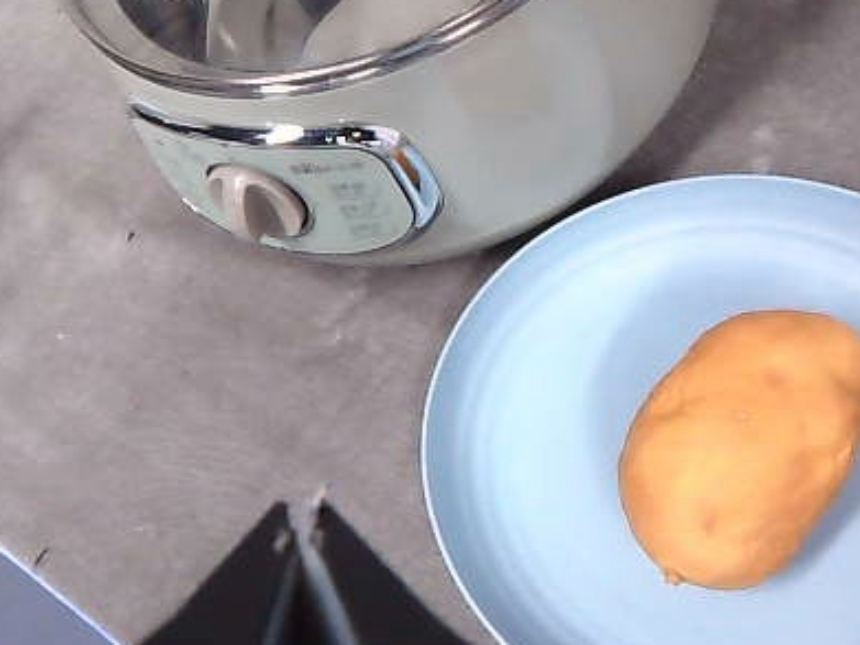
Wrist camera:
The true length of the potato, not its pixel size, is nine centimetres.
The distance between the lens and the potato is twenty-nine centimetres.
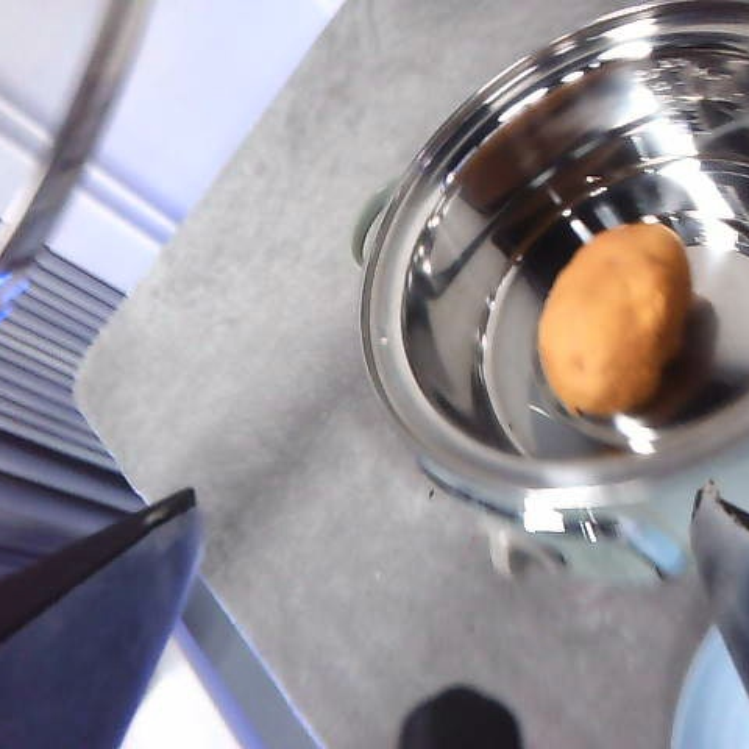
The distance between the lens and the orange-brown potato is thirty-one centimetres.
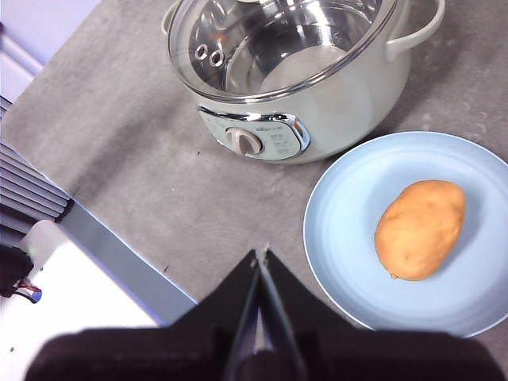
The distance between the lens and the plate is thirty-one centimetres.
